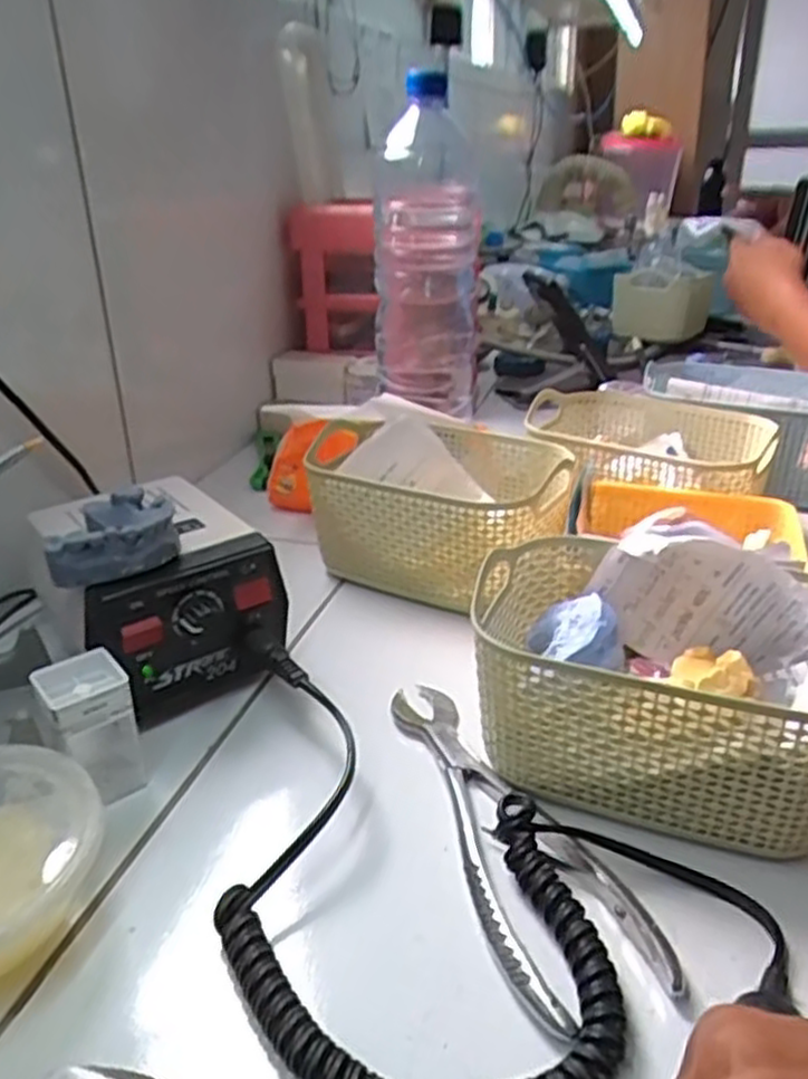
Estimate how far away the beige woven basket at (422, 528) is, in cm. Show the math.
Edge pixels: (311, 512), (567, 512)
True size across the line of sight ≈ 17.4 cm
Size in pixels = 567 - 311 = 256 px
Focal length ≈ 820 px
Distance = focal length * true size / size in pixels = 820 * 17.4 / 256 = 55.7 cm
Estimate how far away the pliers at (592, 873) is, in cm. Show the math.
Edge pixels: (401, 689), (686, 1000)
True size across the line of sight ≈ 18.4 cm
Size in pixels = sqrt((686 - 401)^2 + (1000 - 689)^2) = 422 px
Distance = focal length * true size / size in pixels = 820 * 18.4 / 422 = 35.8 cm
